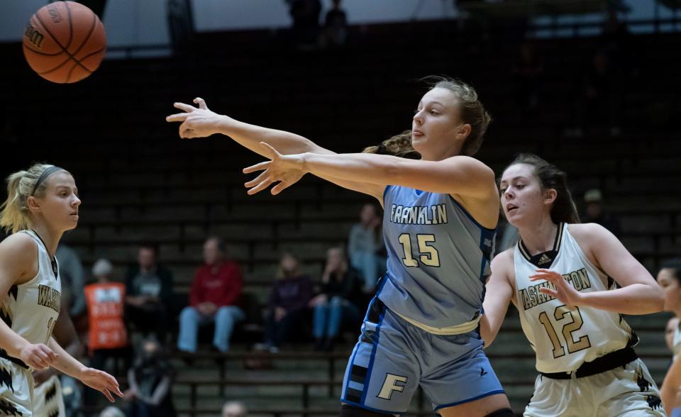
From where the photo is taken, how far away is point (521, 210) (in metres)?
4.07

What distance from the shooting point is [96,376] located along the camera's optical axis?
397 centimetres

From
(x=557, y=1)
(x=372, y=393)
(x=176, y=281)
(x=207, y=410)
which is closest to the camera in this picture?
(x=372, y=393)

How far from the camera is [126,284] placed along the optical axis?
402 inches

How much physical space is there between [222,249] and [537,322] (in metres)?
6.74

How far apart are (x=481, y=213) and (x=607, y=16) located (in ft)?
39.6

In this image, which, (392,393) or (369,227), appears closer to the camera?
(392,393)

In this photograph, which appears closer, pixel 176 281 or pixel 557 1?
pixel 176 281

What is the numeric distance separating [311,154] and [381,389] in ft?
3.08

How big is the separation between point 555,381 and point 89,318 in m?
7.01

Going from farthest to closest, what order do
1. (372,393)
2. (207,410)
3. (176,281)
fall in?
(176,281) > (207,410) > (372,393)

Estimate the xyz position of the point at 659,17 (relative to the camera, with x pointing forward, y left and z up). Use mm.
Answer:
(14734, -5085, 3049)

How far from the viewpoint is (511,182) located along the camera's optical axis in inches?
162

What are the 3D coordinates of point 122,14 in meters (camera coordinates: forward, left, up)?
(16.27, 3.84, 3.42)

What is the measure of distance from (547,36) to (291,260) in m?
7.53

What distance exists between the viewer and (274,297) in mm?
9766

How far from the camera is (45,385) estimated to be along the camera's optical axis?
4.80 meters

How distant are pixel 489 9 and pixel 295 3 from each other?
3233 mm

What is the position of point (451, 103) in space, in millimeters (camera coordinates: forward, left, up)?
(3699, -445, 419)

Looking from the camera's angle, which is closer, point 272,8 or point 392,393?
point 392,393

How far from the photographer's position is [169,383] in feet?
29.5

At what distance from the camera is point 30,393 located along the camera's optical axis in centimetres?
409

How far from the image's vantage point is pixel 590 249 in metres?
3.93
